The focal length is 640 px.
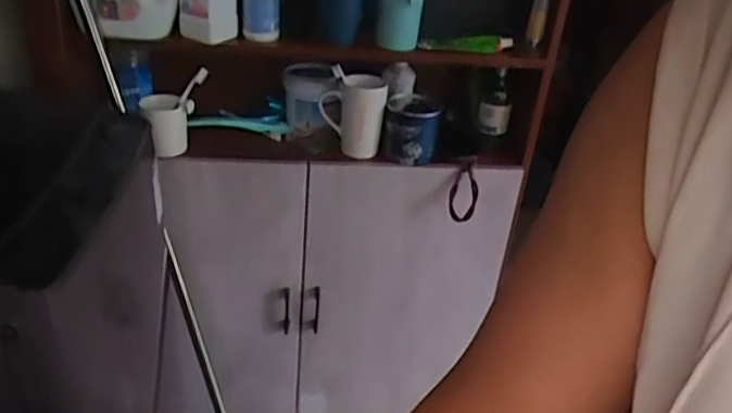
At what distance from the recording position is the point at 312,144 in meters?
1.34

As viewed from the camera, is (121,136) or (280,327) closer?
(121,136)

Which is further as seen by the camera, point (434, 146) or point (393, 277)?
point (393, 277)

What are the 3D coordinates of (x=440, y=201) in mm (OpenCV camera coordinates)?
(150, -10, 1298)

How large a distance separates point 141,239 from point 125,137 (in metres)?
0.23

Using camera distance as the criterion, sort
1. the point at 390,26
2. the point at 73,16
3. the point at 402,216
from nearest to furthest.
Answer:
the point at 73,16, the point at 390,26, the point at 402,216

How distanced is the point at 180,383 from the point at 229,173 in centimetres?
56.2

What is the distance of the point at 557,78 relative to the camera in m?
1.23

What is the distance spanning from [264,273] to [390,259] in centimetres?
27.0

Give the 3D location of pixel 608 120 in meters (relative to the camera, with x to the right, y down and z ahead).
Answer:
(0.103, -0.036, 0.271)

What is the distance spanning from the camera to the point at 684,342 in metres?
0.24

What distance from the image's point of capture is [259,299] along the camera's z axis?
1.38m

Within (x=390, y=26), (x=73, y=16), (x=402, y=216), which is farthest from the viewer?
(x=402, y=216)

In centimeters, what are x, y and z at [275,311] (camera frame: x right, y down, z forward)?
(-19.9, 22.9, 140.7)

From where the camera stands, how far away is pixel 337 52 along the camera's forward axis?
4.113 ft

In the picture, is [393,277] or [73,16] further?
[393,277]

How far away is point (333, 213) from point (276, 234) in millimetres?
132

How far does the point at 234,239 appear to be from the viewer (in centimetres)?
129.8

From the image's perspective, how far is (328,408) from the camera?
1541mm

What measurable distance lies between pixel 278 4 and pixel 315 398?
0.90 m

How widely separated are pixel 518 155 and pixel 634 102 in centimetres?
105.3

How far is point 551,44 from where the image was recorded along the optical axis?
1185 mm

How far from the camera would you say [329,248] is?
4.422 feet
